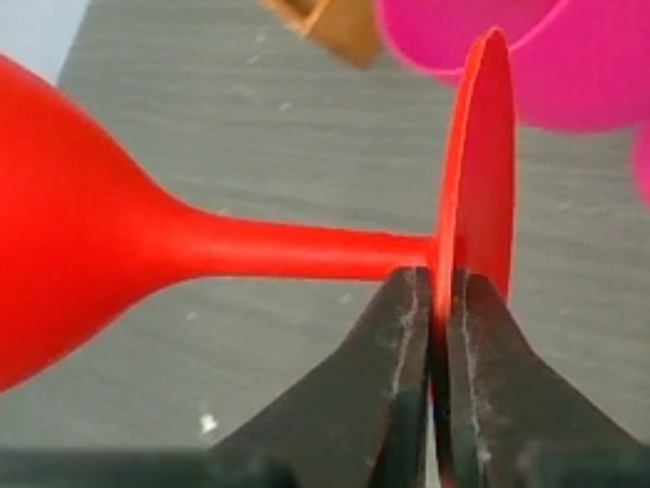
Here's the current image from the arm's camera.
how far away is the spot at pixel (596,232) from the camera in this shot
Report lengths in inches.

roughly 16.3 in

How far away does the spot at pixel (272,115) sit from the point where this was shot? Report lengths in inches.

roughly 23.6 in

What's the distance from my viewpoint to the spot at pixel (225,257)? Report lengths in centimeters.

roughly 16.5 cm

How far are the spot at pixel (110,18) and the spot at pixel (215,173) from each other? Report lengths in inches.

roughly 9.1 in

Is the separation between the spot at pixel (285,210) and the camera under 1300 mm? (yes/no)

yes

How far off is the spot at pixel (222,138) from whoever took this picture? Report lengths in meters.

roughly 0.628 m

